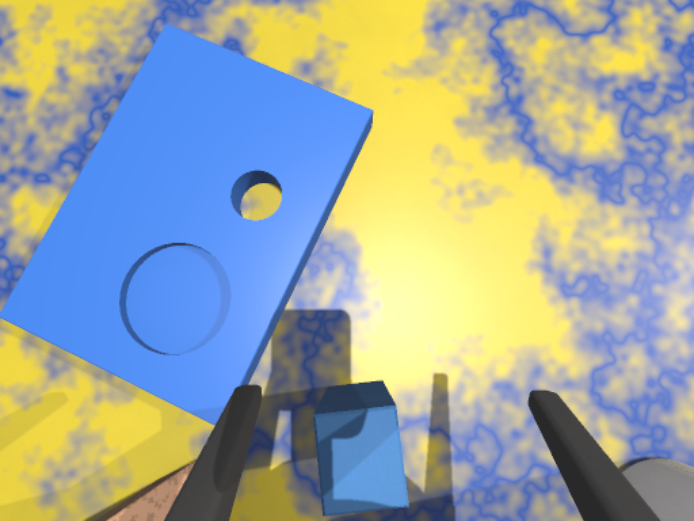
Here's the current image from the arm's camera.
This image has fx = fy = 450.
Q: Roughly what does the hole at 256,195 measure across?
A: Approx. 23mm
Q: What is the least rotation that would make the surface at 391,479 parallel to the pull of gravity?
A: Approx. 90°
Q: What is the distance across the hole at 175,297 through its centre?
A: Approx. 48mm
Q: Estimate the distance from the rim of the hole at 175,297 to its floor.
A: Approx. 6mm
